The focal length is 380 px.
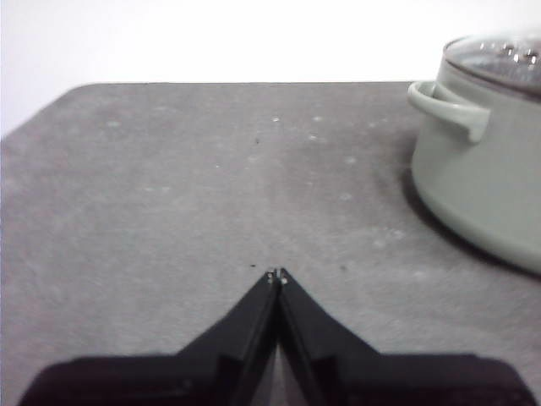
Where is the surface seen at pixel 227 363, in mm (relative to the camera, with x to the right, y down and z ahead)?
(-8, 26, 62)

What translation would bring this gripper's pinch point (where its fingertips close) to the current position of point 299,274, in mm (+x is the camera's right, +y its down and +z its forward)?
(17, 26, 177)

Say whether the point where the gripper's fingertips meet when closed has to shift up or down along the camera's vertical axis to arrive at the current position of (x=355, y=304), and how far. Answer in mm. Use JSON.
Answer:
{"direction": "down", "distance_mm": 43}

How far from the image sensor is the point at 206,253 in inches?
12.52

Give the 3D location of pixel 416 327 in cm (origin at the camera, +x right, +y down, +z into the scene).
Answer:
(9.4, 8.4, 25.9)

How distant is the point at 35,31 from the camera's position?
0.67m

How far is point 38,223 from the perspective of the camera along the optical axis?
1.144ft

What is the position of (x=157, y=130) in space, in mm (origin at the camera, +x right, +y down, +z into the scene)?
(-165, -100, 533)

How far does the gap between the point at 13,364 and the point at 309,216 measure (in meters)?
0.25

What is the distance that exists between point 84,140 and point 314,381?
515 mm

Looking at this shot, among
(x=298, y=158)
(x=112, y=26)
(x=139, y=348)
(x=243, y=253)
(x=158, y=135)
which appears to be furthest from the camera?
(x=112, y=26)

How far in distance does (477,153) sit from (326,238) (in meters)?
0.14

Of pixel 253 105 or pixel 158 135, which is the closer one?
pixel 158 135

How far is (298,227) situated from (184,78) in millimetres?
503

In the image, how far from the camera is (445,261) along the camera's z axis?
0.32 meters

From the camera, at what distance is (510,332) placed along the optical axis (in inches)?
10.13

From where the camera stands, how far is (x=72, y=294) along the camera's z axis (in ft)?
0.91

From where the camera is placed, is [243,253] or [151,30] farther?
[151,30]

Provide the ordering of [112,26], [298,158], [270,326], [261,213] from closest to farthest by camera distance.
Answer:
[270,326] → [261,213] → [298,158] → [112,26]

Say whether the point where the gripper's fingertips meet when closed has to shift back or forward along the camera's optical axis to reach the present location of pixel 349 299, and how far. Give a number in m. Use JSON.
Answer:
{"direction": "forward", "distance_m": 0.157}

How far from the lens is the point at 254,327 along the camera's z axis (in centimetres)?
9.0

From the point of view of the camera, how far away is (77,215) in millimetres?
360

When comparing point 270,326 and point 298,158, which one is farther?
point 298,158

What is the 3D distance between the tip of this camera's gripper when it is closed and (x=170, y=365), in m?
0.07

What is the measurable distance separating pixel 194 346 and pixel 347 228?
280mm

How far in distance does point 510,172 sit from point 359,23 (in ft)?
1.78

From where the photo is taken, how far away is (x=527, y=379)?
229 millimetres
